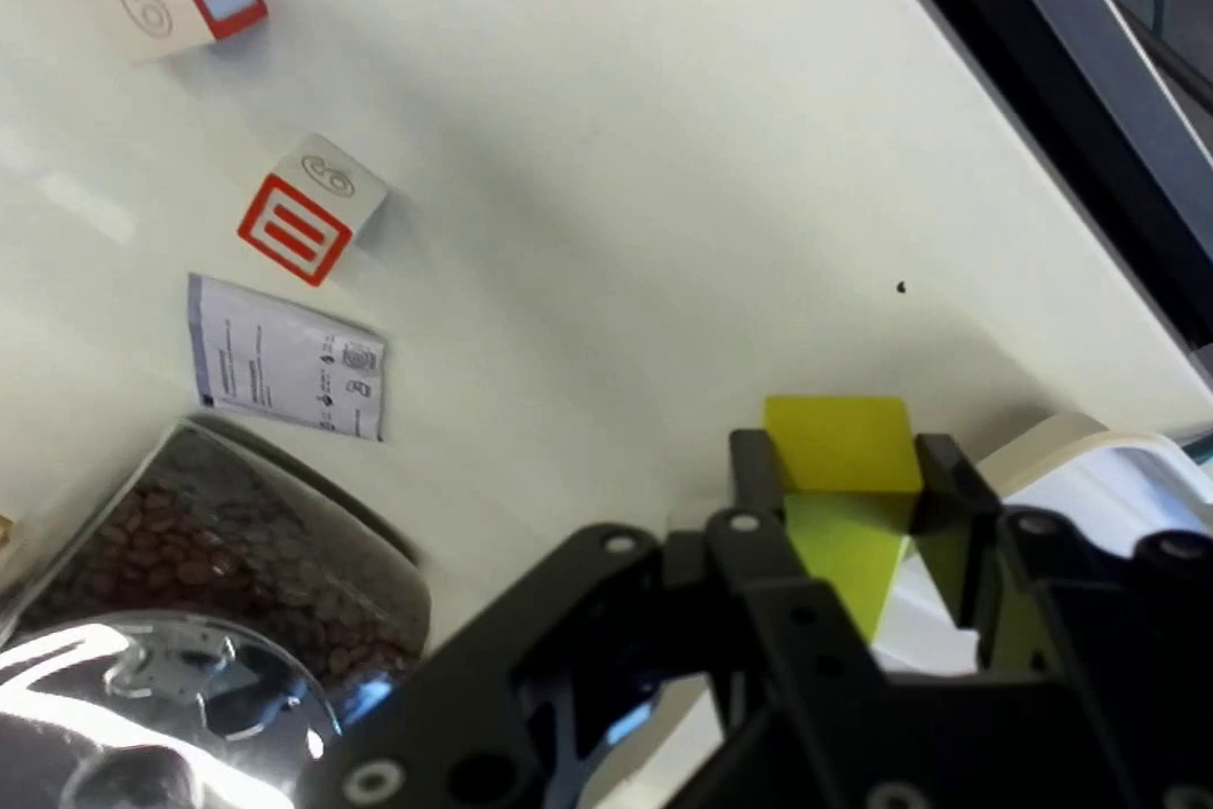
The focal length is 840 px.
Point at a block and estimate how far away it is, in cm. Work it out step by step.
Position in the image: (317, 200)
Endpoints: (272, 258), (349, 156)
Span in the image = √((349 - 272)² + (258 - 156)²) = 128 px
Actual span ≈ 4.2 cm
Distance = focal length × actual span / span in the image = 840 × 4.2 / 128 = 27.6 cm
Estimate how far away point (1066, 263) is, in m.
0.27
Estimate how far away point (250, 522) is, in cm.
33.0
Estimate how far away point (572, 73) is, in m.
0.25
